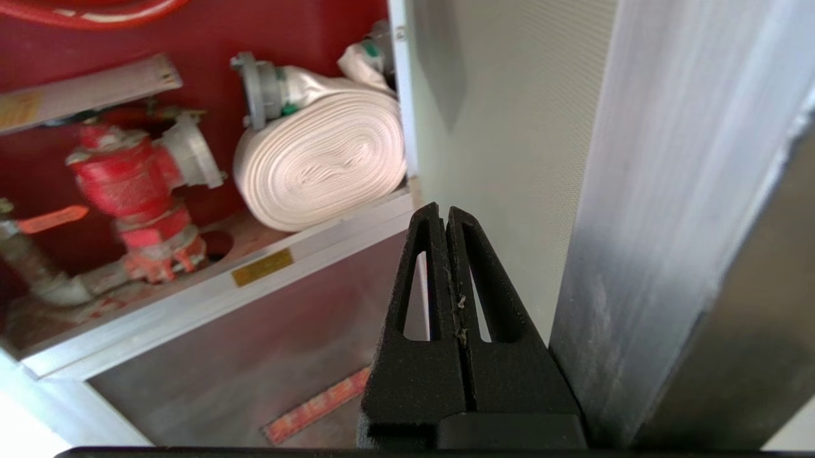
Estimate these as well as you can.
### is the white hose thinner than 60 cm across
Yes

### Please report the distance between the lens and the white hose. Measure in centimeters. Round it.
About 65 cm

